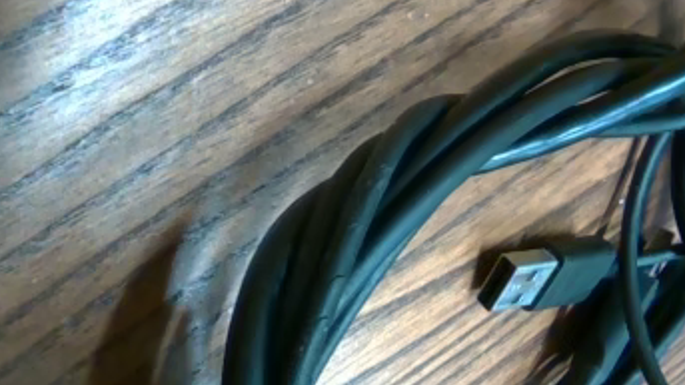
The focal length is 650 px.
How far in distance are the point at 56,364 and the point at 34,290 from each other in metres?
0.012

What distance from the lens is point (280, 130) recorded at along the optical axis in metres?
0.097

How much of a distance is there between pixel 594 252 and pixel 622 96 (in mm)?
48

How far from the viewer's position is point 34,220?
7.9 centimetres

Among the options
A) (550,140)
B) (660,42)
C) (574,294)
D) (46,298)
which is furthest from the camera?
(574,294)

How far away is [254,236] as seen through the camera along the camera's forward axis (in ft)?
0.327

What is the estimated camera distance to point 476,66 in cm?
11.6

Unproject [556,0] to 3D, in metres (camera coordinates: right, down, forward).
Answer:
(0.037, -0.034, 0.123)

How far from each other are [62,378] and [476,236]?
0.080 metres

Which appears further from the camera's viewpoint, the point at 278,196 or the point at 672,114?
the point at 672,114

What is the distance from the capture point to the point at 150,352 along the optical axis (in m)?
0.095

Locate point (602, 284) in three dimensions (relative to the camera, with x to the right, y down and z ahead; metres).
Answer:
(0.060, 0.022, 0.160)

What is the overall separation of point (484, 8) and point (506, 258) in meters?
0.048

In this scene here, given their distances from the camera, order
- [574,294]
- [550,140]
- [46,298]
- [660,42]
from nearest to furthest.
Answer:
[46,298] < [550,140] < [660,42] < [574,294]

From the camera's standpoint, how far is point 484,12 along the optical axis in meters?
0.113

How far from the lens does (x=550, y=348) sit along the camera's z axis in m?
0.159

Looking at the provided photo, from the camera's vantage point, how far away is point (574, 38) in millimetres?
113

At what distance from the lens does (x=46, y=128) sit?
77mm

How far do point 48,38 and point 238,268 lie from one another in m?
0.044

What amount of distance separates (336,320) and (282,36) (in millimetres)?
40

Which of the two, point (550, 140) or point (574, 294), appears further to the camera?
point (574, 294)

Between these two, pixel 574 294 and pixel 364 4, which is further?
pixel 574 294

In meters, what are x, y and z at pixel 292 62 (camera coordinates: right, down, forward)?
(-0.007, -0.019, 0.094)
